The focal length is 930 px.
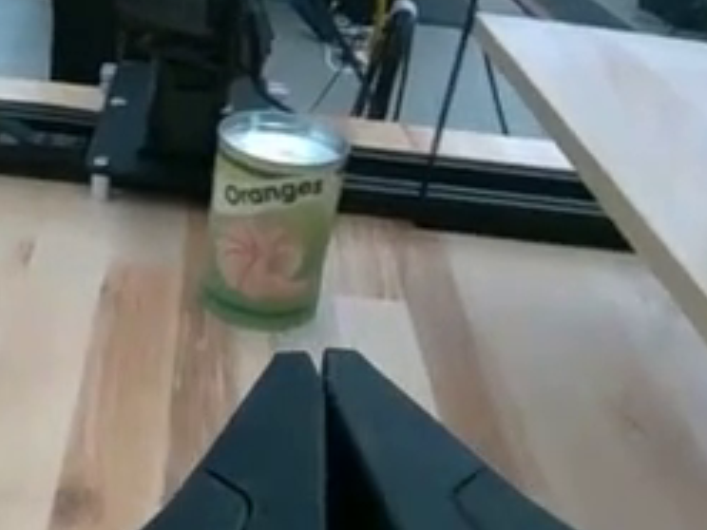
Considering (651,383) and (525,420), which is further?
(651,383)

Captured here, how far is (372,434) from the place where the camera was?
0.08 m

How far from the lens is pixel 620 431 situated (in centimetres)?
48.5

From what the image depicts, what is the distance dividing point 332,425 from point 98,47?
3.147ft

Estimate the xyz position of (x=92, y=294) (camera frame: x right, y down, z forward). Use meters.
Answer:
(-0.144, 0.017, 0.493)

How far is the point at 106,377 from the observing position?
0.44 metres

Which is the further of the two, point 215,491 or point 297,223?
point 297,223

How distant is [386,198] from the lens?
63.3cm

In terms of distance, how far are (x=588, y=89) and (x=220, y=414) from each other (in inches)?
9.33

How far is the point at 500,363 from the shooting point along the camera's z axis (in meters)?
0.52

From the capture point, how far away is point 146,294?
503 mm

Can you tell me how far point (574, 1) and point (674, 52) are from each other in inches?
177.40

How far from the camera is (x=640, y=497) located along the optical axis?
445 mm

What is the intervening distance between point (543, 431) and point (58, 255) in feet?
0.92

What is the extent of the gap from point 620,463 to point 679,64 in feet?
0.73

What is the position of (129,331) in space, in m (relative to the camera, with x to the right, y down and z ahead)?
(-0.117, 0.035, 0.472)

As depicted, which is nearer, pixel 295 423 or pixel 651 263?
pixel 295 423

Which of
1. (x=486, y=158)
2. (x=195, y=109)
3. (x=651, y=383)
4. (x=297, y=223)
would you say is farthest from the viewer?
(x=486, y=158)

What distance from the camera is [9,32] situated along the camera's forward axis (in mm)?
959

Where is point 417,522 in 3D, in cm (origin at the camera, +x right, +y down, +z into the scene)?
(0.4, 1.8, 6.8)

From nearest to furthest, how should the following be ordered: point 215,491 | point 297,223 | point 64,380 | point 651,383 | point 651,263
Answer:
point 215,491
point 651,263
point 64,380
point 297,223
point 651,383

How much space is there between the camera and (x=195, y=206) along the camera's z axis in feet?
1.98

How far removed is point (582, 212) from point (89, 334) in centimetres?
35.4
